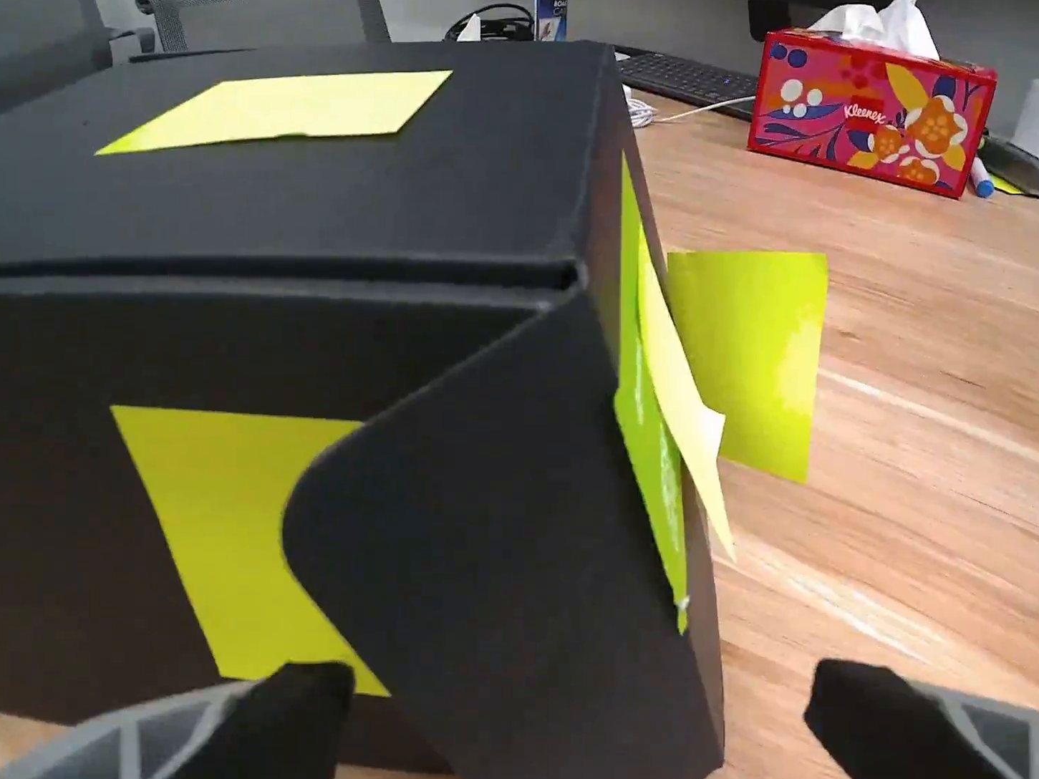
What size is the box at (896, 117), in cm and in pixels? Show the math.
Physical span ≈ 22.4 cm
Edges: (758, 88), (981, 135)
Span in pixels = √((981 − 758)² + (135 − 88)²) = 228 px
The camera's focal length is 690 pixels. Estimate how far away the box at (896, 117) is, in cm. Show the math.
Depth = focal length × physical span / span in pixels = 690 × 22.4 / 228 = 67.8 cm
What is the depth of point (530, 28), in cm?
119.3
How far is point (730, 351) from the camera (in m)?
0.236
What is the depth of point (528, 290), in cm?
10.3
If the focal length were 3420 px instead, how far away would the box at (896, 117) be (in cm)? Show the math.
Depth = focal length × physical span / span in pixels = 3420 × 22.4 / 228 = 336.0 cm
